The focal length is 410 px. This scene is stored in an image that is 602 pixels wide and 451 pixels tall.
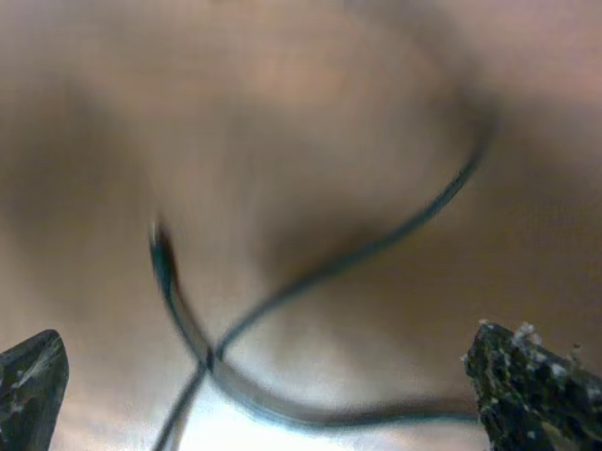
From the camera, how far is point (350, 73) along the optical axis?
219mm

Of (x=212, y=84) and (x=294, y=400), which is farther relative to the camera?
(x=212, y=84)

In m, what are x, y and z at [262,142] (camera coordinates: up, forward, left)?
(0.044, 0.214, 0.021)

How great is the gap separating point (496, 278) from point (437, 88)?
98mm

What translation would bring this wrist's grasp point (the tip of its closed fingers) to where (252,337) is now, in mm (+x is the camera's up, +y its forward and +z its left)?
(-18, 94, 13)

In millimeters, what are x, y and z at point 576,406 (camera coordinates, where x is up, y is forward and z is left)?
(-30, 71, -45)

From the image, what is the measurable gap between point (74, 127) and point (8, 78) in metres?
0.069

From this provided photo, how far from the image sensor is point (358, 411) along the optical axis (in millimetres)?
177

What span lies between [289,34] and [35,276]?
0.194 metres

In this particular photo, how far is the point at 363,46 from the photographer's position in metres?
0.223

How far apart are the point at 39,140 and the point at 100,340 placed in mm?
128

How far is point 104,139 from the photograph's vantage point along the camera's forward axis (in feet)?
0.736

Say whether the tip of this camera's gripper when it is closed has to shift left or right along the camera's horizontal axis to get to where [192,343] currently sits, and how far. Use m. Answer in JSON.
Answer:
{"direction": "left", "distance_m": 0.042}

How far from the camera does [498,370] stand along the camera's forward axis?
90 millimetres

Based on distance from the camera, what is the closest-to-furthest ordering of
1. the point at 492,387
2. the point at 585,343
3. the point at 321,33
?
the point at 492,387 → the point at 585,343 → the point at 321,33

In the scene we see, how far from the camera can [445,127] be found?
8.12 inches

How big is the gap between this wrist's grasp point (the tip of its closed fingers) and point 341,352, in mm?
96

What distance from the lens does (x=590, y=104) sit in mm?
202

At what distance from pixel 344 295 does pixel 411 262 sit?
0.112 feet

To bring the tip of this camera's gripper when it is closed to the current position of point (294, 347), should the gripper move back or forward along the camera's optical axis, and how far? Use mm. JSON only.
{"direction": "forward", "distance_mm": 91}

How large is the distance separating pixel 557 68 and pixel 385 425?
186mm

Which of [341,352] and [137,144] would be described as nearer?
[341,352]

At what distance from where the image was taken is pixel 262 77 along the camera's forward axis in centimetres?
22.4

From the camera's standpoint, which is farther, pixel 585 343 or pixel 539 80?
pixel 539 80

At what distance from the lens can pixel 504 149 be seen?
0.201 metres

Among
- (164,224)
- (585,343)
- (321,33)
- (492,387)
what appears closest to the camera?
(492,387)

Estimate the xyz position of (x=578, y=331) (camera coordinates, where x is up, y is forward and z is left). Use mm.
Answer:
(-43, 178, -113)
